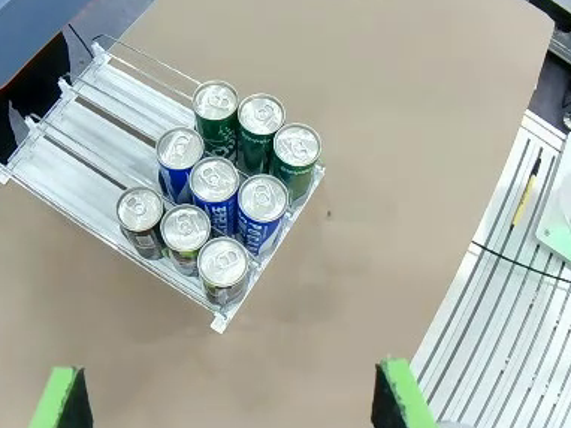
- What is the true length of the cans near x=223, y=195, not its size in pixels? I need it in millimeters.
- ~72 mm.
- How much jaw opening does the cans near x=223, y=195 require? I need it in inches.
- ~1.9 in.
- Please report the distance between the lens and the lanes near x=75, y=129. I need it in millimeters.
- ~727 mm.
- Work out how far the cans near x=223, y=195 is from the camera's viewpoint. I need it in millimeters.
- ~547 mm.
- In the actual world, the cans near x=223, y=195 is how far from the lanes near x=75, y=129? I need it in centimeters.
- ~29.3 cm.
